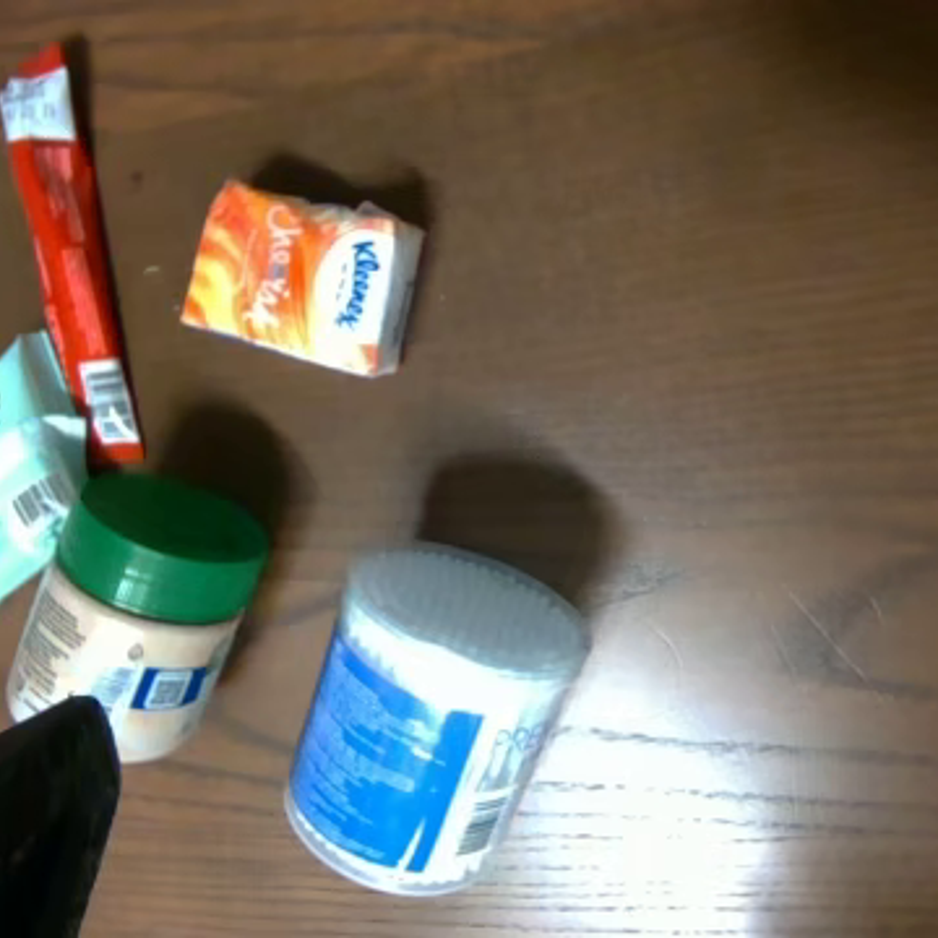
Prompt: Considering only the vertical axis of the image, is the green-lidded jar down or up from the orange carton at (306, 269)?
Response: down

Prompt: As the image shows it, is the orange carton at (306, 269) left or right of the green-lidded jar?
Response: right

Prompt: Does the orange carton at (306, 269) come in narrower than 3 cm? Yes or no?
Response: no

